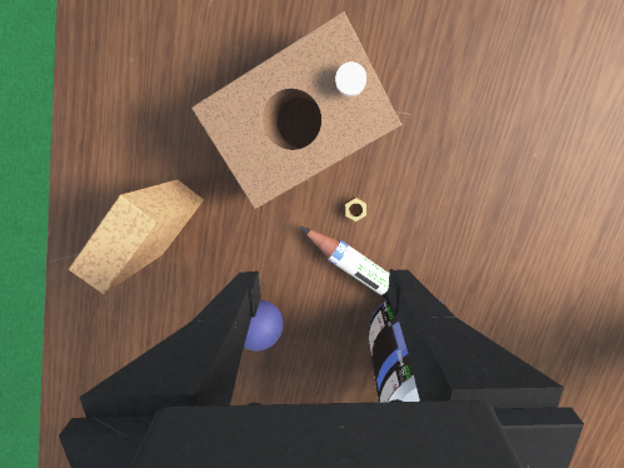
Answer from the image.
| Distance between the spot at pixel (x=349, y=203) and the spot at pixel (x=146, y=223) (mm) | 141 mm |
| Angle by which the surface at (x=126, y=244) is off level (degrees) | 0 deg |
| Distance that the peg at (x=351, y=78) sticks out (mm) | 11 mm |
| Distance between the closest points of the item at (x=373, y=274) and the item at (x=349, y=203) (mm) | 19 mm |
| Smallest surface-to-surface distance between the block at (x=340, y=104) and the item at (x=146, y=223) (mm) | 49 mm |
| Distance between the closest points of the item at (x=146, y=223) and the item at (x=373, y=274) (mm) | 80 mm |
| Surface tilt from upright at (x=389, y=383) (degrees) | 0 deg |
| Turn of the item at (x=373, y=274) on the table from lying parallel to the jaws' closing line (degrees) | 35 deg |
